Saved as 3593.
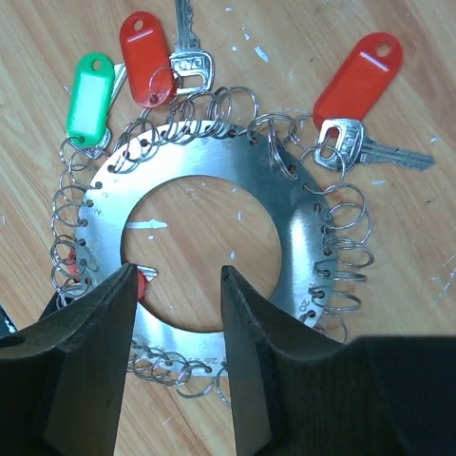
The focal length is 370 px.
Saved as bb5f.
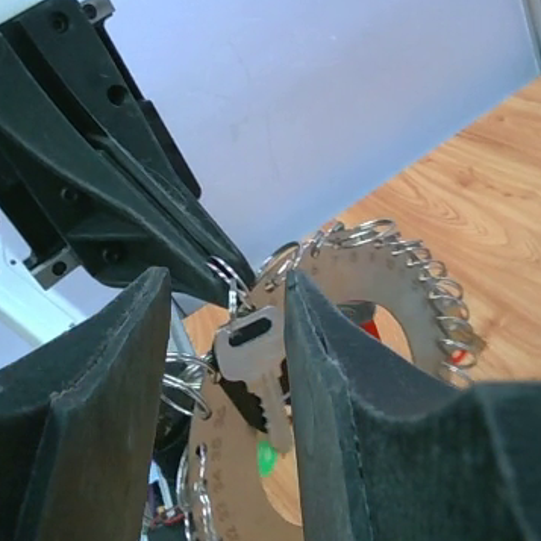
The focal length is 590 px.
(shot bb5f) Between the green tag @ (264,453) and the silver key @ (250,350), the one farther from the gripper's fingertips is the green tag.
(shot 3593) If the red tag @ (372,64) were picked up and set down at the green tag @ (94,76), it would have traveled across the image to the left.
